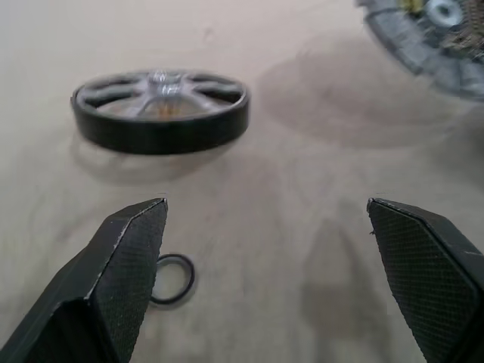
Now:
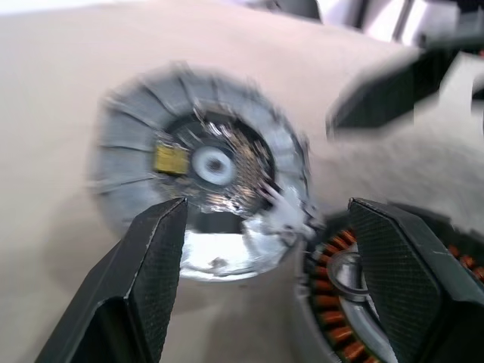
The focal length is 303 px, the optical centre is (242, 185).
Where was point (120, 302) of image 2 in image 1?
on the gripper
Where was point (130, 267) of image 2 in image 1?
on the gripper
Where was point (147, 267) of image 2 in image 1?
on the gripper
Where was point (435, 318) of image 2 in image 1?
on the gripper
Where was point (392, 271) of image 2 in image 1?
on the gripper
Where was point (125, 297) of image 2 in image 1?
on the gripper
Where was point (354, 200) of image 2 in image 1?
on the gripper
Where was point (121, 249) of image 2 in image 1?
on the gripper
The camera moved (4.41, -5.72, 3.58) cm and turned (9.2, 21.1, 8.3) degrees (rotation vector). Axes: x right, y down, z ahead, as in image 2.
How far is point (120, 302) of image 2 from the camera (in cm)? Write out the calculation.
In image 1: it moves with the camera, so can't triangulate
Depth ≈ 5.7 cm
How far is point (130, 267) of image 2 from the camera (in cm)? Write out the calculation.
In image 1: it moves with the camera, so can't triangulate
Depth ≈ 6.2 cm
